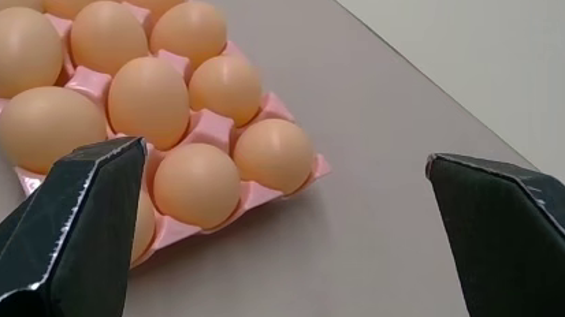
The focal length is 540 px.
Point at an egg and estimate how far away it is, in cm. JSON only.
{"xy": [196, 183], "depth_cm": 23.5}
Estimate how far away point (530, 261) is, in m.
0.070
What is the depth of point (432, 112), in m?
0.376
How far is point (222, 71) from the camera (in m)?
0.291
